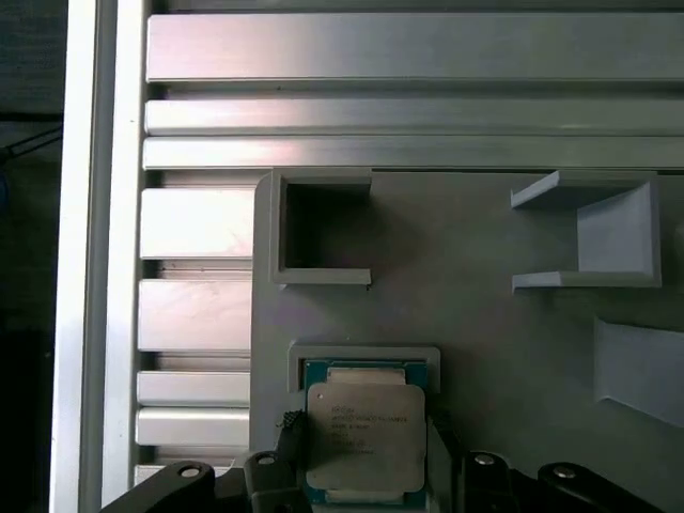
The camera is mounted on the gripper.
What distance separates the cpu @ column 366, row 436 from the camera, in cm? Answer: ~15.2 cm
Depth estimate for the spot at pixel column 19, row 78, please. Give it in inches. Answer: ~42.7 in
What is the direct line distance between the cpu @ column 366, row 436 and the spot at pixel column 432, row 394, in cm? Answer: ~3.0 cm
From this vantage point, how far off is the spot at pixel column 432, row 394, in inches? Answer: ~6.4 in
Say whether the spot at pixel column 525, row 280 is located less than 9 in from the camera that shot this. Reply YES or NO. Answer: YES
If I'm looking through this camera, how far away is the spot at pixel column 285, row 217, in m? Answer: ~0.141 m
